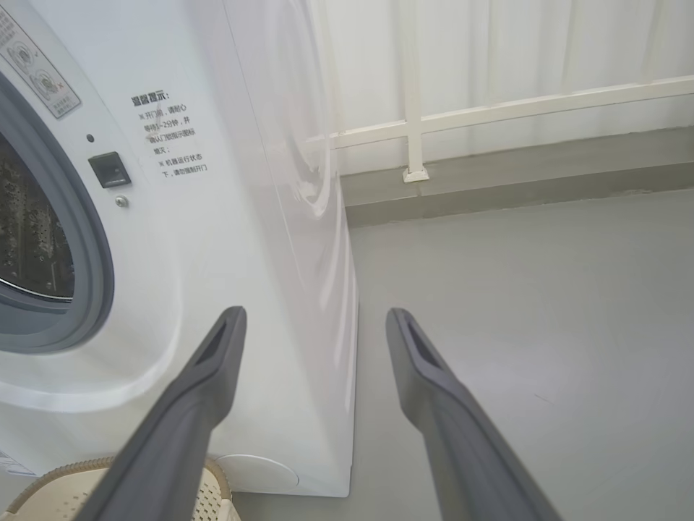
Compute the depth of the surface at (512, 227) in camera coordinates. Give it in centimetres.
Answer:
92.5 cm, roughly.
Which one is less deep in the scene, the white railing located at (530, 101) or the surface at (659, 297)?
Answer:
The surface at (659, 297) sits closer.
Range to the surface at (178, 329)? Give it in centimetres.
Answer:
Maybe 27.7 cm.
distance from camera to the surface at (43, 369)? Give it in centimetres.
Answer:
It's roughly 35.2 cm from the lens.
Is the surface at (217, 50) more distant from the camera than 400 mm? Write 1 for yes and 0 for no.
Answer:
0
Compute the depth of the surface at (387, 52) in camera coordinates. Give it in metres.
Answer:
It's roughly 0.922 m from the lens.
